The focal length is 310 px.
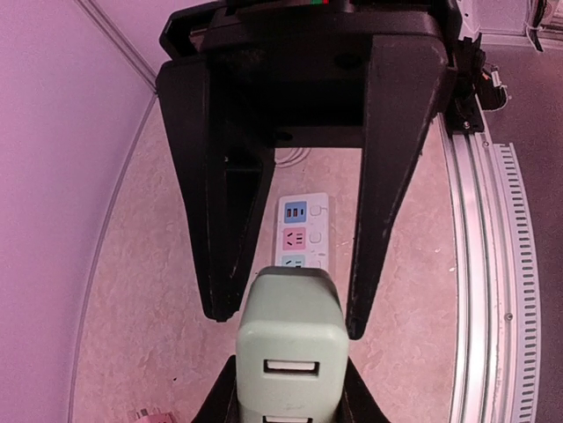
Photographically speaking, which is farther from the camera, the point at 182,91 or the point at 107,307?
the point at 107,307

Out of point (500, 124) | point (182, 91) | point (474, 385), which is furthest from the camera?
point (500, 124)

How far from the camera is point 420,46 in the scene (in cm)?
6.2

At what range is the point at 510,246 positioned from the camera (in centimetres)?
36.0

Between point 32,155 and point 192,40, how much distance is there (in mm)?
633

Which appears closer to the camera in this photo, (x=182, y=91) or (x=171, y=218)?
(x=182, y=91)

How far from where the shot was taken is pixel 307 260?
0.429 m

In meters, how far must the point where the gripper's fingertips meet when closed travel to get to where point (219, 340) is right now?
0.399

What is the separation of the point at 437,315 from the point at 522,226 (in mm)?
187

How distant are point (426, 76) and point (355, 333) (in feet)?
0.222

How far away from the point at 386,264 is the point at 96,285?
0.587 metres

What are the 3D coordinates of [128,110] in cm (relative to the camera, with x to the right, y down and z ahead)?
(-42.4, -27.9, 75.6)

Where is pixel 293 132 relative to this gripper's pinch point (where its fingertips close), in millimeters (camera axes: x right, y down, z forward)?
(3, -83, 29)

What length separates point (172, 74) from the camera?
8.1cm

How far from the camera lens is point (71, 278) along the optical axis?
57.9cm

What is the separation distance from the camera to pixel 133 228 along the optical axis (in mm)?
614

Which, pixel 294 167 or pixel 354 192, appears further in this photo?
pixel 294 167

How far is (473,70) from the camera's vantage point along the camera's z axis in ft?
1.316

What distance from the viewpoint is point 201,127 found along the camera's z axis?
0.261 ft

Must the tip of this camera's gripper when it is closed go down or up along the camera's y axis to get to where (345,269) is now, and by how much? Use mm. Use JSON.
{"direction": "down", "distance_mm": 31}

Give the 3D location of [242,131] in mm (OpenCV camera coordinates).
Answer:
(-13, -27, 100)

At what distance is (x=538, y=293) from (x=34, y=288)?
88.2 centimetres

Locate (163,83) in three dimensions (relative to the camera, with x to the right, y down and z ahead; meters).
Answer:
(-0.035, -0.038, 0.082)

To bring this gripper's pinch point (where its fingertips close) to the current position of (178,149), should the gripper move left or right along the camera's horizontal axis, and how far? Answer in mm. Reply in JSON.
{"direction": "left", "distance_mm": 30}

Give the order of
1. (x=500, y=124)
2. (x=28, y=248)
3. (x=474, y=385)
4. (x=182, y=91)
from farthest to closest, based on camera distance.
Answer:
(x=28, y=248) > (x=500, y=124) > (x=474, y=385) > (x=182, y=91)

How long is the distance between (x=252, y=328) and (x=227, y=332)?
430 millimetres

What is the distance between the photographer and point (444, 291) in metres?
0.375
